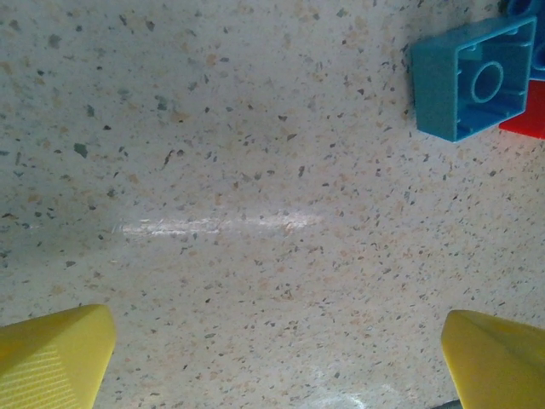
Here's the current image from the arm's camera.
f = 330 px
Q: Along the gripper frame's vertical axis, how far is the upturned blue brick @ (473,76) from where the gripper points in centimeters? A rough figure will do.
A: up 6
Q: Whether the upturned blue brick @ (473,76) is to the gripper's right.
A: Yes.
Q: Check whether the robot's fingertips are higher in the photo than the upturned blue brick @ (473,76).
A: No.
